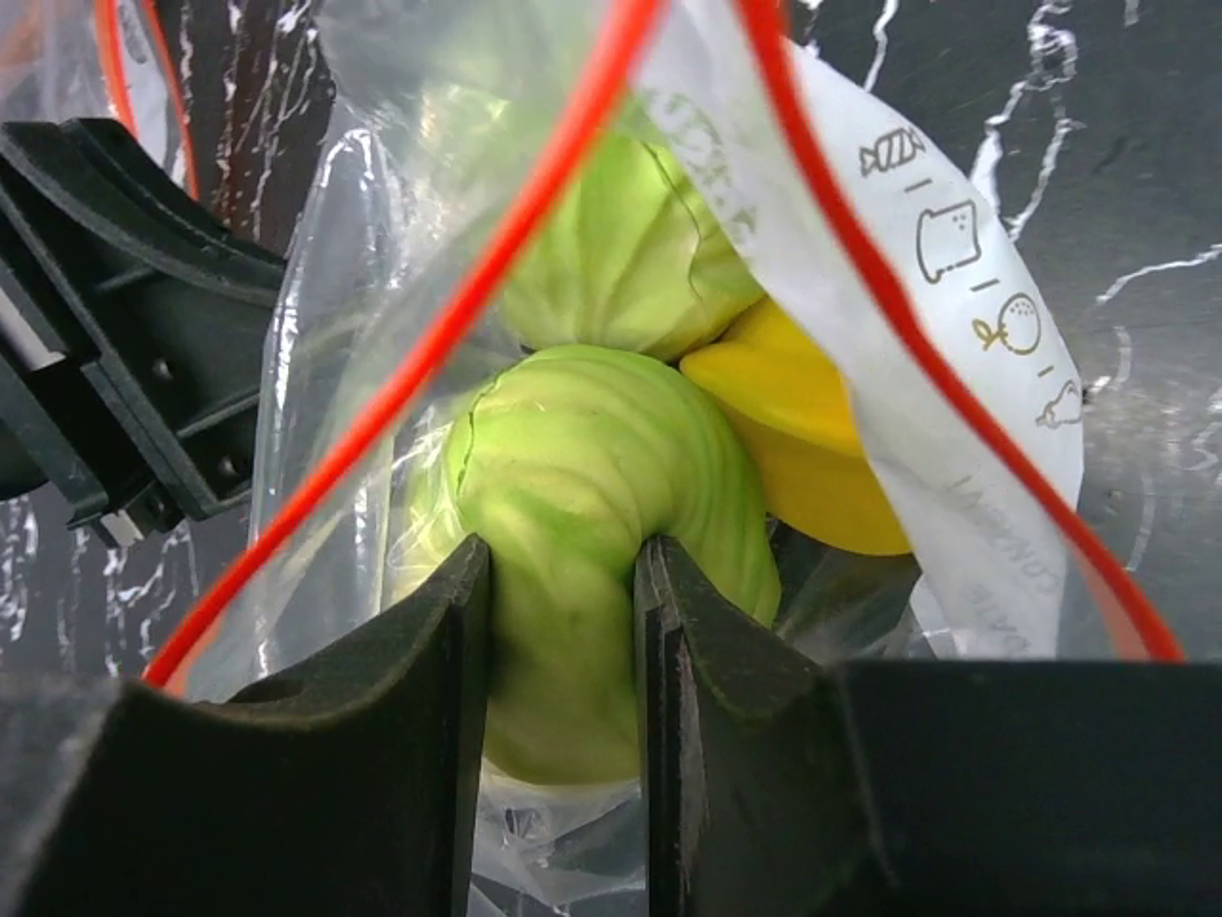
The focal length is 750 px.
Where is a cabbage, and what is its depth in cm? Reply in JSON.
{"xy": [634, 268], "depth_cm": 16.9}
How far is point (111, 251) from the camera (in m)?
0.18
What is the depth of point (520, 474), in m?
0.14
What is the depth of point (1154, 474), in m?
0.18
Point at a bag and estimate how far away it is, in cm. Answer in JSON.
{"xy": [451, 86], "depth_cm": 16.6}
